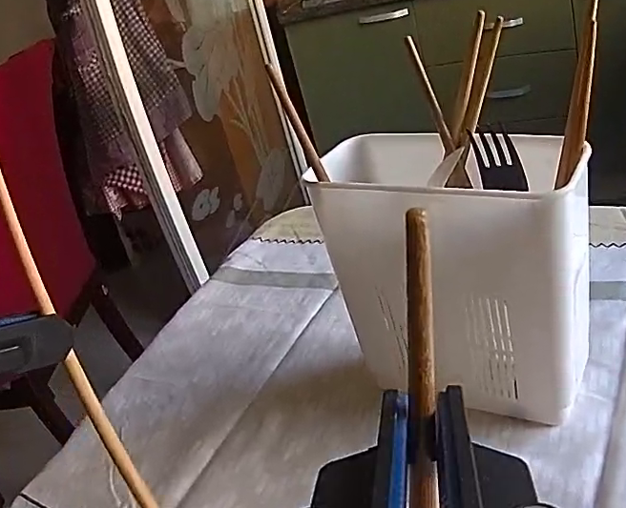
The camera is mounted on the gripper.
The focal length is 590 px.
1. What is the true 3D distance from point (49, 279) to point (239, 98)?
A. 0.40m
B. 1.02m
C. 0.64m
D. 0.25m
C.
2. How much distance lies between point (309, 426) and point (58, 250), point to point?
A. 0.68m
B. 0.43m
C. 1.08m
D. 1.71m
C.
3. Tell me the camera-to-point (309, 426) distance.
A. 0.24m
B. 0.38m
B.
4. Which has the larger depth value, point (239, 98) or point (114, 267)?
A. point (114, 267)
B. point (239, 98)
A.
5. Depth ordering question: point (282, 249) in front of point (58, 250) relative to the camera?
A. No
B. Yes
B.
